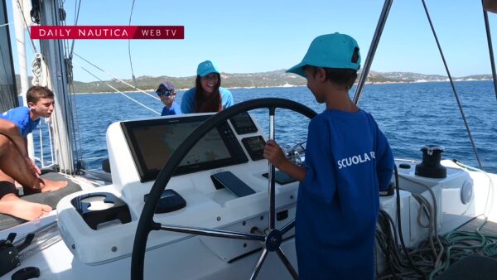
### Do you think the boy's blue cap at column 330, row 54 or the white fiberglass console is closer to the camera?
the boy's blue cap

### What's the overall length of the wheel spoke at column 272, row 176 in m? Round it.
0.4 metres

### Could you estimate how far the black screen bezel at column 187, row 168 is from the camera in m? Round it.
2.0 metres

